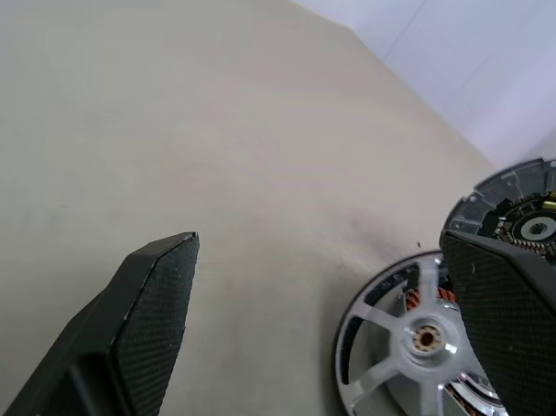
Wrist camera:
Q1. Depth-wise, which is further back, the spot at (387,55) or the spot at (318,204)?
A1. Probably the spot at (387,55).

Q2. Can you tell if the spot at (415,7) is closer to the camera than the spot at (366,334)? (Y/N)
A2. N

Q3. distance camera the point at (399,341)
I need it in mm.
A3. Estimated at 142 millimeters.

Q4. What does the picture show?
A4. Two black gripper fingers over a plain beige surface, with a silver spoked wheel-like part and another round part with exposed circuitry at the right.

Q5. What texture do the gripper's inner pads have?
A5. A fine grid-like texture

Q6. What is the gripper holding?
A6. The gripper doesn't appear to be holding anything; its fingers are open.

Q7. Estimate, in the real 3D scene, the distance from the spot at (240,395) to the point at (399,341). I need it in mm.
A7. It comes to 65 millimeters.

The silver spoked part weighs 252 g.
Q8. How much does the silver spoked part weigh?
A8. The silver spoked part weighs 252 g.

